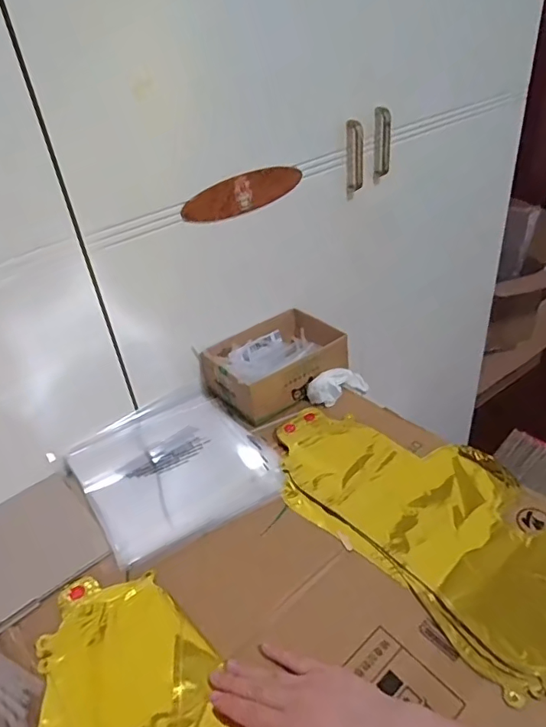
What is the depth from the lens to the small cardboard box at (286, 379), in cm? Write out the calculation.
Edge pixels: (212, 396), (342, 332)
Actual span across the line of sight ~ 21.6 cm
Span in pixels = sqrt((342 - 212)**2 + (396 - 332)**2) = 145 px
Focal length ~ 520 px
Depth = focal length * actual span / span in pixels = 520 * 21.6 / 145 = 77.5 cm
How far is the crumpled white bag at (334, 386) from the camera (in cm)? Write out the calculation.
Edge pixels: (307, 399), (363, 378)
Actual span across the line of sight ~ 8.7 cm
Span in pixels = sqrt((363 - 307)**2 + (399 - 378)**2) = 60 px
Depth = focal length * actual span / span in pixels = 520 * 8.7 / 60 = 75.4 cm
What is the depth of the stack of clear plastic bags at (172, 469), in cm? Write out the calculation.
Edge pixels: (104, 538), (275, 451)
Actual span across the line of sight ~ 24.5 cm
Span in pixels = sqrt((275 - 104)**2 + (538 - 451)**2) = 192 px
Depth = focal length * actual span / span in pixels = 520 * 24.5 / 192 = 66.4 cm
